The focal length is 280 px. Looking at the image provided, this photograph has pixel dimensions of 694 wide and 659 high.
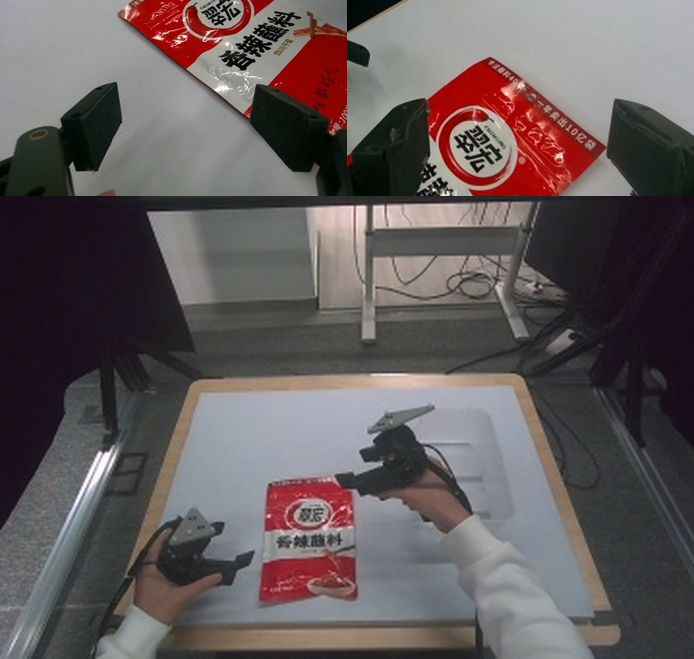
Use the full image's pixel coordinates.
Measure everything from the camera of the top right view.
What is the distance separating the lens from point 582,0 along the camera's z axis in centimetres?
33.6

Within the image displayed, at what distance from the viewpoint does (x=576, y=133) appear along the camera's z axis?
0.748 feet

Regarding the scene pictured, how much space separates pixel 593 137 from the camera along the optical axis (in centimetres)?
24.0

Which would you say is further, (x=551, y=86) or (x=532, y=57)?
(x=532, y=57)

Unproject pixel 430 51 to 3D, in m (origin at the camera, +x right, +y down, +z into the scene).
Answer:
(-0.107, -0.055, 0.322)

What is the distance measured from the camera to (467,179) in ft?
0.736

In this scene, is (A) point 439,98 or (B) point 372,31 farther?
(B) point 372,31

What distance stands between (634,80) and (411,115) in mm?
231

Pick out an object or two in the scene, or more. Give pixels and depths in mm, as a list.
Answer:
- packet [481,160]: 233 mm

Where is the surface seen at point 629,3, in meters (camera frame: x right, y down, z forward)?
(0.122, -0.107, 0.324)

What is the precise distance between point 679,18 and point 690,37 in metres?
0.028

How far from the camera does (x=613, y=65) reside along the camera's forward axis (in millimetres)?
279

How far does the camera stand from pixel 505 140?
0.779ft

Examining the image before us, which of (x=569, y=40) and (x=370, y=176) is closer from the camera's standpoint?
(x=370, y=176)

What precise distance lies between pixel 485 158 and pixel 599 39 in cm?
17.3

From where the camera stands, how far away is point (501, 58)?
301mm

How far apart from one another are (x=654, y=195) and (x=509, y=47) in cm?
24.8

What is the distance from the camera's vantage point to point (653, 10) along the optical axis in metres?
0.313
